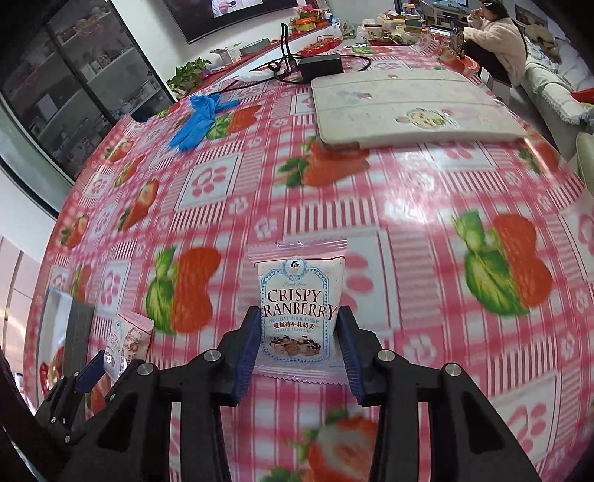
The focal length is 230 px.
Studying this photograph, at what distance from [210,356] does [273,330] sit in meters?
0.04

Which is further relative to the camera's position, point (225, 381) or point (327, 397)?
point (327, 397)

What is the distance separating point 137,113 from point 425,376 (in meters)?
1.88

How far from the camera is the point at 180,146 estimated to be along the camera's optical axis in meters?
0.27

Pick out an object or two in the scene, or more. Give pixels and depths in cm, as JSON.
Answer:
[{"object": "counter", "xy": [427, 208], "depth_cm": 14.4}]

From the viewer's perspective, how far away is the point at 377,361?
0.07 metres

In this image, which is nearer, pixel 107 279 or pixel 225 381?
pixel 225 381

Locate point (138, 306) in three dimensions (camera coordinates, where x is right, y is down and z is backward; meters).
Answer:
(-0.155, 0.050, -0.176)

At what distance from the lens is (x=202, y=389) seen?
5.6cm

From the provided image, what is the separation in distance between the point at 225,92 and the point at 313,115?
0.28 metres

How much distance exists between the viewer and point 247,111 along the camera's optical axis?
286 millimetres

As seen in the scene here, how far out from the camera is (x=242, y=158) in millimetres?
226

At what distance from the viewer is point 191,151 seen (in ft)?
0.91

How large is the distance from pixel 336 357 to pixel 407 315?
0.153 ft

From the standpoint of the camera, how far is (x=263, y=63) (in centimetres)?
167.8

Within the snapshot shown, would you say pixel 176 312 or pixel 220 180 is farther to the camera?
pixel 220 180

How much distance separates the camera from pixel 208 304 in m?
0.16

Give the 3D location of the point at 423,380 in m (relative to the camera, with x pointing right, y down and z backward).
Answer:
(0.042, 0.043, -0.061)
